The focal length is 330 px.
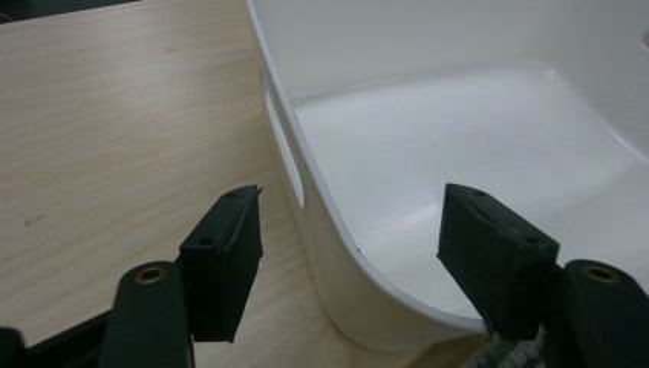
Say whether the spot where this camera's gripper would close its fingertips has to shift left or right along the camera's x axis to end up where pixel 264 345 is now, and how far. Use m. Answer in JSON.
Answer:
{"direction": "left", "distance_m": 0.038}

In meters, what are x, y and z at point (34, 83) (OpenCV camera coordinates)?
(-0.209, -0.072, 0.237)

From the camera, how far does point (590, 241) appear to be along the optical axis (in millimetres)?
205

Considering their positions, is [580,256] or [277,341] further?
[580,256]

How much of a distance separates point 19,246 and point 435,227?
0.23m

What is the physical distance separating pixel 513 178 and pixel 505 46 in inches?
5.29

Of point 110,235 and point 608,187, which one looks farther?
point 608,187

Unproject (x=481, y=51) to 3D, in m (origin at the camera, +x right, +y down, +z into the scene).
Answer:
(0.134, -0.113, 0.282)

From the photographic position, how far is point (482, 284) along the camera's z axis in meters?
0.08

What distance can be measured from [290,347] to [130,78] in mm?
223

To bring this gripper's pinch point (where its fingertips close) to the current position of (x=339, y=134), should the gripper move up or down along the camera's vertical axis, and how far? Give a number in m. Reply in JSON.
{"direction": "up", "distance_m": 0.043}

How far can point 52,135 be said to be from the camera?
213 millimetres

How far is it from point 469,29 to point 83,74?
30.1 cm

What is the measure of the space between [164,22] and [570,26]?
0.35 m

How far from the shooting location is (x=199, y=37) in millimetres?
286

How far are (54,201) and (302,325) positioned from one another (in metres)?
0.16

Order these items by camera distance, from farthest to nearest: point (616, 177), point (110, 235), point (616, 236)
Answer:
point (616, 177) → point (616, 236) → point (110, 235)

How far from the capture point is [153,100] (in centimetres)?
23.9

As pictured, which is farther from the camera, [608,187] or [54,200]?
[608,187]

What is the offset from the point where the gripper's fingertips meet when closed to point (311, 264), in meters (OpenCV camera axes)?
(-0.016, 0.034, 0.058)

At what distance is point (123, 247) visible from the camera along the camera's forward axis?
17.6 cm

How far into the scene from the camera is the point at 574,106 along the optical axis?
0.897 ft

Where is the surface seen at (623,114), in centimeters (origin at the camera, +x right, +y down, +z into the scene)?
(23.1, -5.4, 25.5)

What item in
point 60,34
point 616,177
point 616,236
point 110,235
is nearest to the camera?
point 110,235

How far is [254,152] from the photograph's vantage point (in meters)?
0.22

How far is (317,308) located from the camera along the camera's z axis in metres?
0.17

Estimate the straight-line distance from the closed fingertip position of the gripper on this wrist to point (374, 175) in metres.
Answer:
0.11
